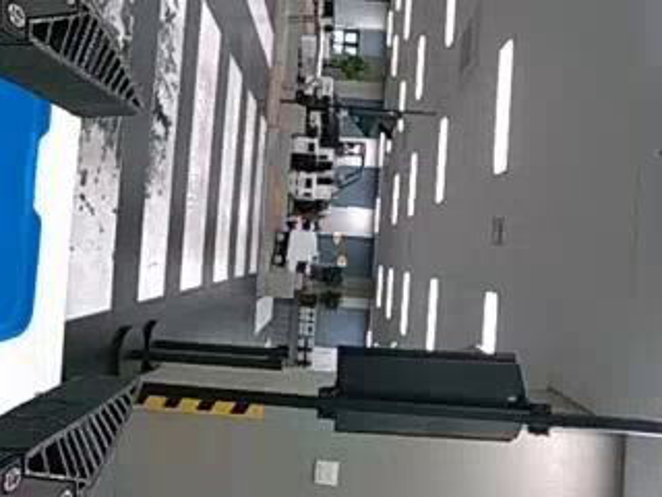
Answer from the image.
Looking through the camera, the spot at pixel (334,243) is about 1299.0 centimetres away.
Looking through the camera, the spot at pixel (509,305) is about 403.4 centimetres away.
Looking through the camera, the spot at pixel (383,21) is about 1245.8 centimetres away.
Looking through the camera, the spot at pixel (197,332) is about 382.6 centimetres away.
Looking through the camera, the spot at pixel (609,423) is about 164.4 centimetres away.
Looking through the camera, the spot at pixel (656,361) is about 221.6 centimetres away.
